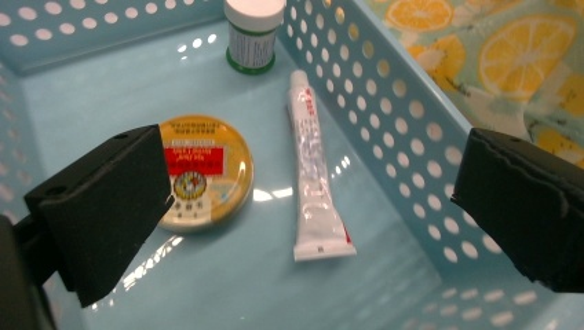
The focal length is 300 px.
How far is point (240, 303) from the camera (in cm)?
16.5
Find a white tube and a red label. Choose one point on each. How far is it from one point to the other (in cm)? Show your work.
White tube: pixel (322, 239), depth ≈ 17.0 cm
Red label: pixel (201, 160), depth ≈ 17.4 cm
Gap in the image plane ≈ 8.4 cm
Depth gap = 17.4 − 17.0 = 0.4 cm
Distance = √(gap in the image plane² + depth gap²) = √(8.4² + 0.4²) = 8.4 cm
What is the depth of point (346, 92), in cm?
20.0
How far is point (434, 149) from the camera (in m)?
0.153
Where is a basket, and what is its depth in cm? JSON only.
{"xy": [115, 66], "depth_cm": 22.2}
